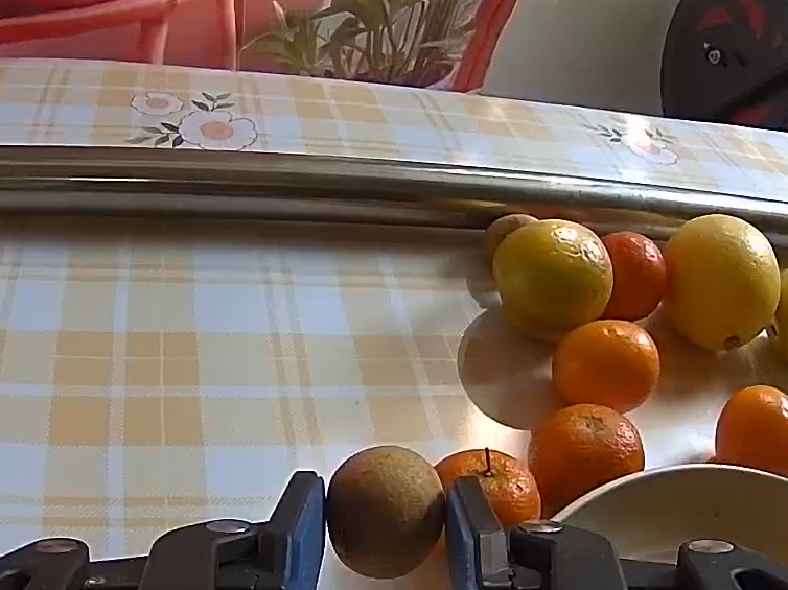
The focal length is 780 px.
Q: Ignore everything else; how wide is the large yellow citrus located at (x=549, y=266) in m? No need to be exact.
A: approx. 0.04 m
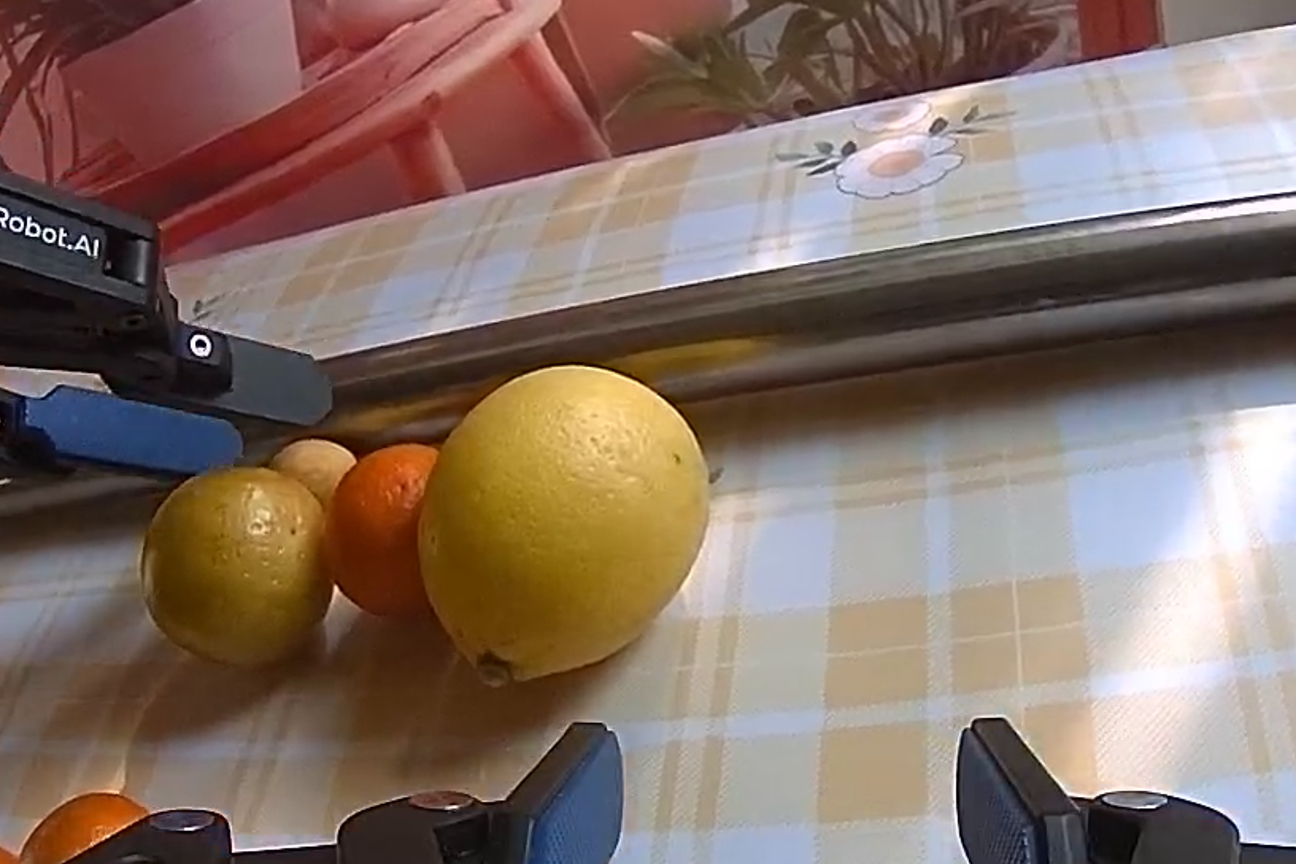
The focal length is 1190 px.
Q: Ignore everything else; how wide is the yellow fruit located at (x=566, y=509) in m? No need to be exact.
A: approx. 0.06 m
